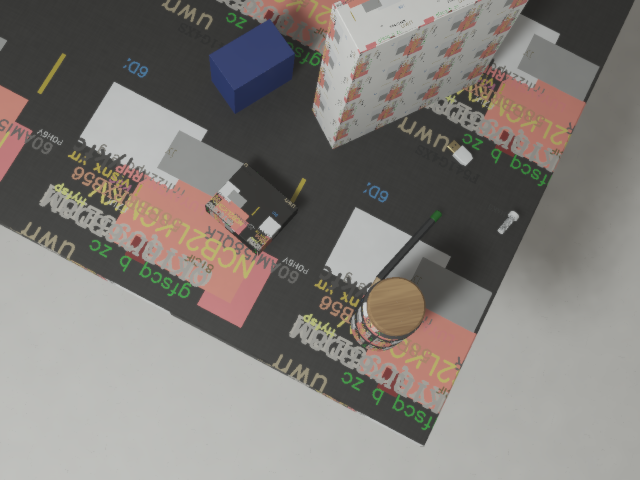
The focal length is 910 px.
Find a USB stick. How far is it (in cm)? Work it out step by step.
Pixel: (460, 153)
Endpoints: (450, 143), (468, 161)
Span in pixels = sqrt((468 - 450)**2 + (161 - 143)**2) = 25 px
Real span ~ 3.2 cm
Depth = focal length * real span / span in pixels = 910 * 3.2 / 25 = 116.5 cm
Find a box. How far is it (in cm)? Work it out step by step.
Pixel: (251, 209)
Endpoints: (224, 185), (279, 232)
Span in pixels = sqrt((279 - 224)**2 + (232 - 185)**2) = 72 px
Real span ~ 8.4 cm
Depth = focal length * real span / span in pixels = 910 * 8.4 / 72 = 106.2 cm
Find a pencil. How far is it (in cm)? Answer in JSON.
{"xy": [407, 247], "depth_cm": 107.3}
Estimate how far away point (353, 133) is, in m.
1.08
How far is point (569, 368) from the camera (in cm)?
184.1
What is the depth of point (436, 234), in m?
1.09
